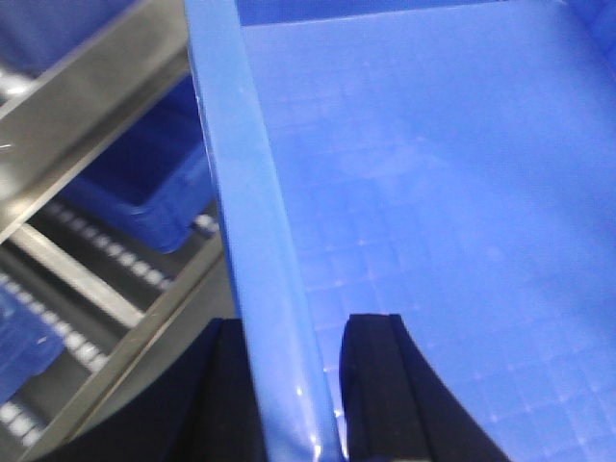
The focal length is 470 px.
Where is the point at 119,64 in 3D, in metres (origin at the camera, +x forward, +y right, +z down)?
(0.441, -0.161, -0.133)

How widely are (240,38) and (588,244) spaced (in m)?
0.250

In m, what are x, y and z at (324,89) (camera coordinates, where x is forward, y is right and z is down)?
(0.323, 0.020, -0.081)

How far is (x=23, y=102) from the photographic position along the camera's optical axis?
375 millimetres

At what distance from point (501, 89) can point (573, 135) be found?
0.058m

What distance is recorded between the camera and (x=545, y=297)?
283 mm

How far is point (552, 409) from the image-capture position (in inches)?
10.03

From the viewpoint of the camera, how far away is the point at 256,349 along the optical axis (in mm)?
101

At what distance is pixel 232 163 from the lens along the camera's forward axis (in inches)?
4.78

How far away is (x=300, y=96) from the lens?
12.53 inches

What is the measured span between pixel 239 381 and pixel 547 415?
229 millimetres

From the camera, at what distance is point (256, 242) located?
0.377 feet

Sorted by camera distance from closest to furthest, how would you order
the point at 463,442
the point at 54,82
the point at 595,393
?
the point at 463,442 → the point at 595,393 → the point at 54,82

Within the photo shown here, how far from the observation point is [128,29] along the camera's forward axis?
42.9 cm

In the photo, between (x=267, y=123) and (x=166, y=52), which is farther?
(x=166, y=52)

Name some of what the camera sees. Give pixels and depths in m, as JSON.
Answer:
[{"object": "bin", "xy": [453, 184], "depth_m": 0.314}]

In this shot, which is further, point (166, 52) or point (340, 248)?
point (166, 52)

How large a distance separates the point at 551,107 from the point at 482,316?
17.4 cm
